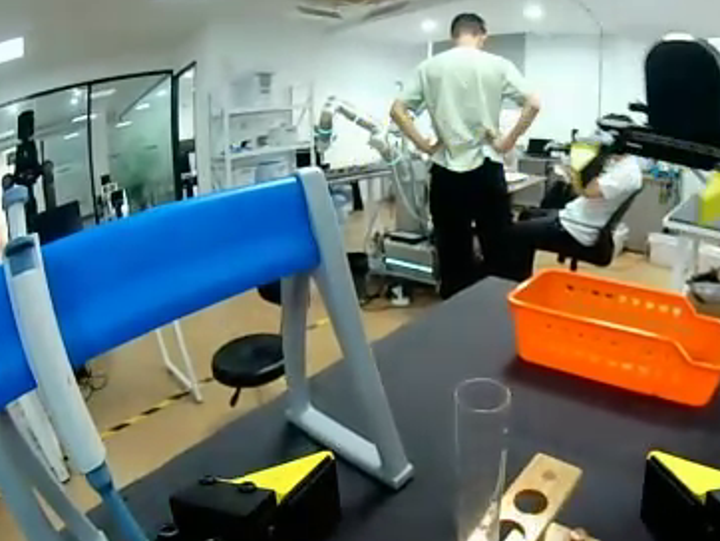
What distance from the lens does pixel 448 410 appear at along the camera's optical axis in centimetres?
44.3

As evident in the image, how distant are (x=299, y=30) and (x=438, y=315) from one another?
16.955 ft

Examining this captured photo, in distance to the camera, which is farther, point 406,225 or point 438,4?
point 438,4

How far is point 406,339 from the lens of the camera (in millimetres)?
610

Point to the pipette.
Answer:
(56, 374)

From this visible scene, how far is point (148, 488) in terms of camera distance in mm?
366

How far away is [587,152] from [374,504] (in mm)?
339

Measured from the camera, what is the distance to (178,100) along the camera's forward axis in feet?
17.15

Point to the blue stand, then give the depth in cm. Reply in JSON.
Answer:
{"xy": [160, 275], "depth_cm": 24.1}

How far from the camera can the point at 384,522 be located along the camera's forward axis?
31.1cm

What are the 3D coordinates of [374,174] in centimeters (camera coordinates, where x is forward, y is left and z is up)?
(331.7, -9.6, 76.3)

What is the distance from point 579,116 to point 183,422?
522.5 cm

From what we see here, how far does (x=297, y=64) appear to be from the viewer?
4.83m

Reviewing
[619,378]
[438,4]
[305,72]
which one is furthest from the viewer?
[305,72]

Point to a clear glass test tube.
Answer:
(482,466)

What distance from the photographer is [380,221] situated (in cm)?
485.8

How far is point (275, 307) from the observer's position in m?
2.82

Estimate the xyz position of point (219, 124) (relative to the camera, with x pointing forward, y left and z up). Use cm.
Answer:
(439.6, 166.0, 161.1)

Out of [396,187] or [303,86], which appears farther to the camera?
[303,86]

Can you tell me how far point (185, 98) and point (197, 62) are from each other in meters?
0.93
